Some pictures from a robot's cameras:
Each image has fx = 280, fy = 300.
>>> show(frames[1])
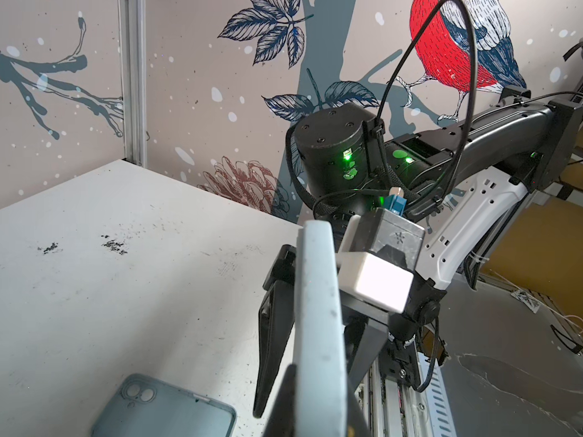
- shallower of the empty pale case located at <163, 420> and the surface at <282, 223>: empty pale case located at <163, 420>
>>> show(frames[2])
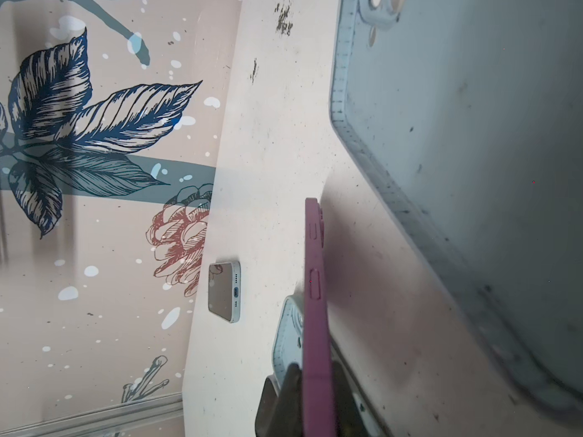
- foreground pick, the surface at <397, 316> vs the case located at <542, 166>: case located at <542, 166>
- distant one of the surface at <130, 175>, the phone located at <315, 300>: surface at <130, 175>
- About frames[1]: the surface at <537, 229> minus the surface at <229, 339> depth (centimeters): 27
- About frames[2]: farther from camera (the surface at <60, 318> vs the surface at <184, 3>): surface at <60, 318>
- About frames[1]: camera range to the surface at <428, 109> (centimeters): 62
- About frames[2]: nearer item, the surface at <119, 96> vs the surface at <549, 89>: surface at <549, 89>
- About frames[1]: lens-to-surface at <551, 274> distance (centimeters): 77
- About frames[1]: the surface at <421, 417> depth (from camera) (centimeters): 43
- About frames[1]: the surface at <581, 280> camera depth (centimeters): 76
